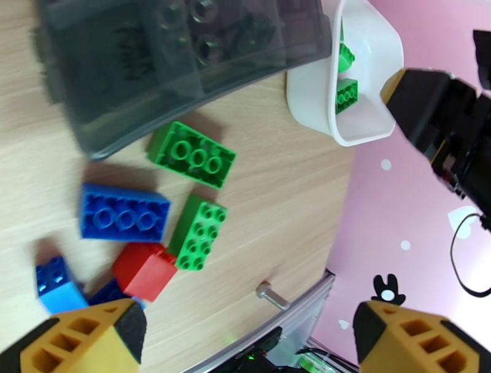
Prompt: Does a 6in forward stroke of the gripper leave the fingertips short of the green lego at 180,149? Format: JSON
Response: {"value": false}

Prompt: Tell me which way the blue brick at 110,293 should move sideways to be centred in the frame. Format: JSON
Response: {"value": "right"}

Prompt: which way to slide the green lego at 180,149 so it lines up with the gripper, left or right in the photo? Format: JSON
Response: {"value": "right"}

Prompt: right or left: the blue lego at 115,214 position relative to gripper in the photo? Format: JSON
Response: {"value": "left"}

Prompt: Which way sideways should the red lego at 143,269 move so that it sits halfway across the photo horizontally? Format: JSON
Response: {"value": "right"}

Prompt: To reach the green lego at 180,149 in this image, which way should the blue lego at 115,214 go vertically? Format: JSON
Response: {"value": "up"}

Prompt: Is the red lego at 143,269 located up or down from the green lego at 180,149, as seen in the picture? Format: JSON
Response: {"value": "down"}

